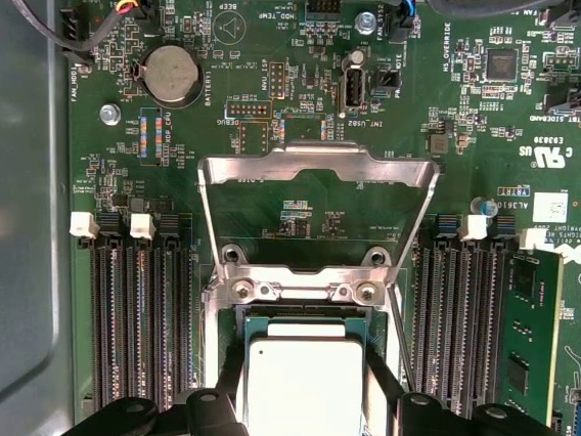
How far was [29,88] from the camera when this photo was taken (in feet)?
0.43

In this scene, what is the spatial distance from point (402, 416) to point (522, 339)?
7.1 cm

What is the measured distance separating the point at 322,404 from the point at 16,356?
0.10m

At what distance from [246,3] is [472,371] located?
0.540ft

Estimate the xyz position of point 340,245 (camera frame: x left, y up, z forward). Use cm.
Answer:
(-1.9, -1.0, 15.7)

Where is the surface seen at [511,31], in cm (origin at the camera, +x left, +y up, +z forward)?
(-8.3, 7.0, 15.4)

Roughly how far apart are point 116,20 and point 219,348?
4.81 inches

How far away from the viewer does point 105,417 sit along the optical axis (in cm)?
9.0

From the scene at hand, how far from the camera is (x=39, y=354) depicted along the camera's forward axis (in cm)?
13.8

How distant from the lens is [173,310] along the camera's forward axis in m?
0.15

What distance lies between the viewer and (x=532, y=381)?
0.447 ft

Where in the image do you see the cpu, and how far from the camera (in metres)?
[304,394], 0.148 metres

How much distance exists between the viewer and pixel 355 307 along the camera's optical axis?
15.4 cm

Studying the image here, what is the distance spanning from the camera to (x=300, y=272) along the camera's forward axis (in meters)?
0.15

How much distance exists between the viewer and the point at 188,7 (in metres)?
0.15
